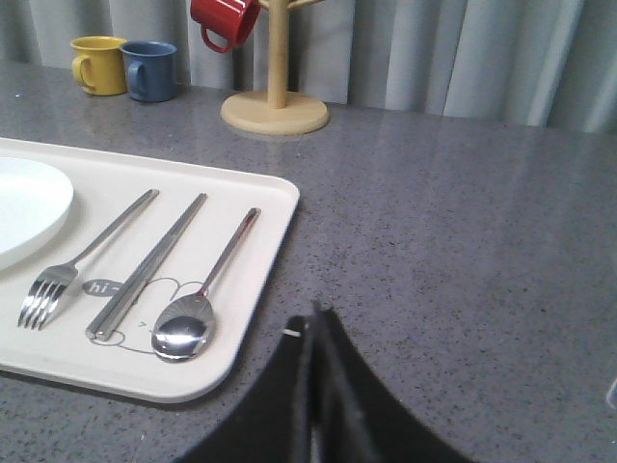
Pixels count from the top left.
1. Can I get the width of the blue mug at x=148, y=60, in cm? A rough figure will do.
6 cm
2. Could you check which is nearer to the camera, the yellow mug at x=97, y=63 or the plate at x=35, y=190?
the plate
3. How far is the red mug at x=229, y=18 from where the picture was taken, in cm? A rough figure will do.
57 cm
